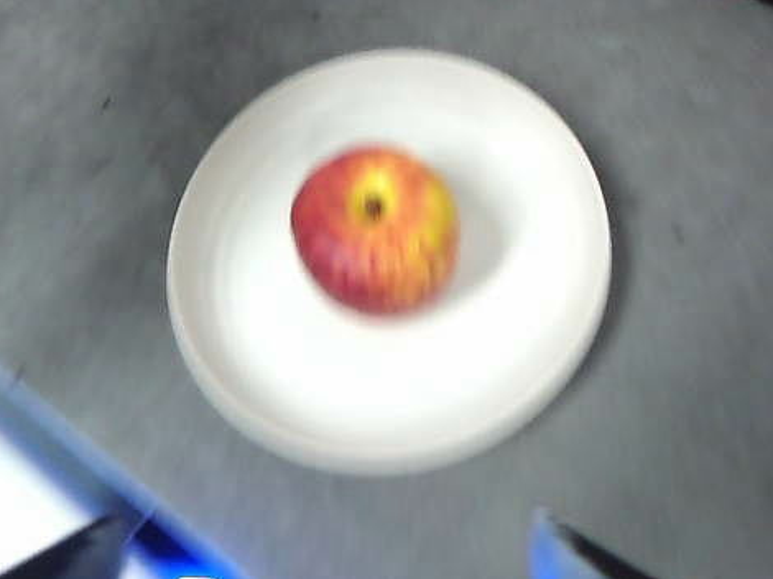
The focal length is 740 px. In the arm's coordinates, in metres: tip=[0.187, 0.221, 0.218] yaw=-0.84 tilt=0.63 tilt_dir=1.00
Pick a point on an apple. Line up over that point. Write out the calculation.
Apple: at (374, 217)
Where the gripper would land: (424, 553)
Error right in the image ≈ -0.013 m
Error up in the image ≈ 0.128 m
Image right, in the arm's axes = (cos(yaw), sin(yaw)) = (cos(-0.84), sin(-0.84)) = (0.667, -0.745)
Image up, in the arm's axes = (-sin(yaw), cos(yaw)) = (0.745, 0.667)
Move = error right · image right + error up · image up = -0.013 · (0.667, -0.745) + 0.128 · (0.745, 0.667) = (0.087, 0.095) m
New position = tip + move = (0.187, 0.221) + (0.087, 0.095) = (0.274, 0.316) m
Distance to move = √(0.087² + 0.095²) = 0.129 m
Lined up before moving (within 0.02 m)? 0.129 ≥ 0.02, so no
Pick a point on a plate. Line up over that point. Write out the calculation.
Plate: at (341, 390)
Where the gripper would land: (424, 553)
Error right in the image ≈ -0.037 m
Error up in the image ≈ 0.074 m
Image right, in the arm's axes = (cos(yaw), sin(yaw)) = (cos(-0.84), sin(-0.84)) = (0.667, -0.745)
Image up, in the arm's axes = (-sin(yaw), cos(yaw)) = (0.745, 0.667)
Move = error right · image right + error up · image up = -0.037 · (0.667, -0.745) + 0.074 · (0.745, 0.667) = (0.030, 0.077) m
New position = tip + move = (0.187, 0.221) + (0.030, 0.077) = (0.217, 0.298) m
Distance to move = √(0.030² + 0.077²) = 0.083 m
Lined up before moving (within 0.02 m)? 0.083 ≥ 0.02, so no
